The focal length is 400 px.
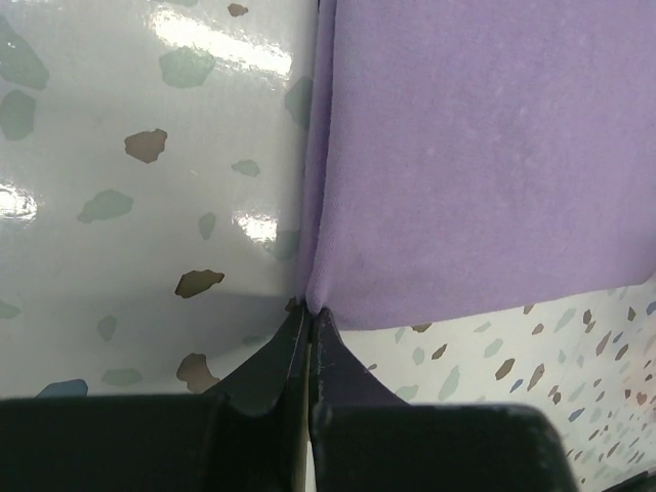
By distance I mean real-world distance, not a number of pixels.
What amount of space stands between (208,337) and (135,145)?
67mm

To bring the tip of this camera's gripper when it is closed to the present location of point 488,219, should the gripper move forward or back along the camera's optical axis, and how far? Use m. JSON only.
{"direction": "forward", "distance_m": 0.028}

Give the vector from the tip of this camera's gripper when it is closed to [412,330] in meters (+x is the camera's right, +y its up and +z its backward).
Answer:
(0.044, -0.013, -0.037)

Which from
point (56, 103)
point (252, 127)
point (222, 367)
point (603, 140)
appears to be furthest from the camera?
point (603, 140)

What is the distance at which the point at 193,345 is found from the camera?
0.135 m

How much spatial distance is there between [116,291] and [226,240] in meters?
0.035

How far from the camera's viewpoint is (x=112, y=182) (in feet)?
0.349

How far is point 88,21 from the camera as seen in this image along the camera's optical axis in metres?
0.092

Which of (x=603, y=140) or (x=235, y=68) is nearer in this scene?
(x=235, y=68)

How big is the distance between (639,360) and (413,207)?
1.015ft

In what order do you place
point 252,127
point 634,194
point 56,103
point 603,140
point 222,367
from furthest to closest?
point 634,194 > point 603,140 > point 222,367 > point 252,127 > point 56,103

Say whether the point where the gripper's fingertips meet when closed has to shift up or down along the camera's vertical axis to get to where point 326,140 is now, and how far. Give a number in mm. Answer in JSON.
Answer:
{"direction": "up", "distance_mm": 60}

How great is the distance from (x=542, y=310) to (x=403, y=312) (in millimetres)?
110

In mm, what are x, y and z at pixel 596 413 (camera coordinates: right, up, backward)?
(220, -138, -332)

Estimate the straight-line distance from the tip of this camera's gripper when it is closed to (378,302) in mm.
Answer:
30

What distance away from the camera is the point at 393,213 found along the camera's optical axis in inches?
5.94

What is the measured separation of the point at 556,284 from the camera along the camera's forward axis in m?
0.226

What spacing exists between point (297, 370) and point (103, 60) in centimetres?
8.7

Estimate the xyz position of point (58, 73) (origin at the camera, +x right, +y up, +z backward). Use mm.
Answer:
(-65, 41, -93)

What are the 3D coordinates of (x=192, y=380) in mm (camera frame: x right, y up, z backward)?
(-50, -46, -140)

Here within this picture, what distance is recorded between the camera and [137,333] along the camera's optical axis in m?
0.125

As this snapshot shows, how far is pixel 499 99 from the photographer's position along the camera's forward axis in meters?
0.156

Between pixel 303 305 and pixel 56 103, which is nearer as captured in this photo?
pixel 56 103

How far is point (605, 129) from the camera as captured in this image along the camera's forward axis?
19.6 centimetres

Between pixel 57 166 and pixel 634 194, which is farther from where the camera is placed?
pixel 634 194

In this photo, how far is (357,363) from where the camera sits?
9.1 centimetres

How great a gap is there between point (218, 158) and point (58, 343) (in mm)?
71
